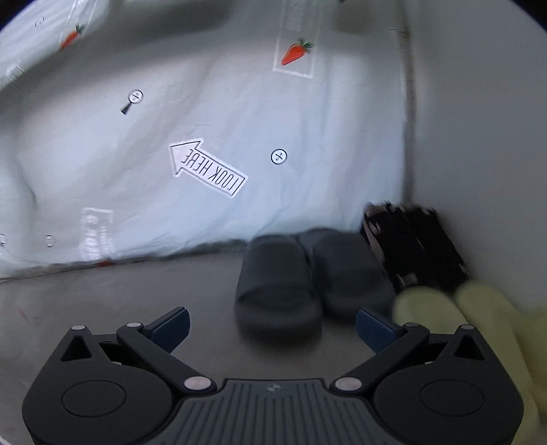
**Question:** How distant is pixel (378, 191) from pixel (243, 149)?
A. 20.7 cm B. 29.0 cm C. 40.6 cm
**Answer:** B

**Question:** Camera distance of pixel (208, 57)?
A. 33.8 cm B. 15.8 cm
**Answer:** A

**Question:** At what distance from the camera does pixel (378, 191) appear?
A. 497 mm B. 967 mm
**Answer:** A

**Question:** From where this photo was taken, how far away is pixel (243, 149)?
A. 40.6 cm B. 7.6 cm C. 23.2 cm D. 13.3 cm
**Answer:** A

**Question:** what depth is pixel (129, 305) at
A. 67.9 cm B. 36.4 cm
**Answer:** B

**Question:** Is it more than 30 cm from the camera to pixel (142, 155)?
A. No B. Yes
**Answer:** B

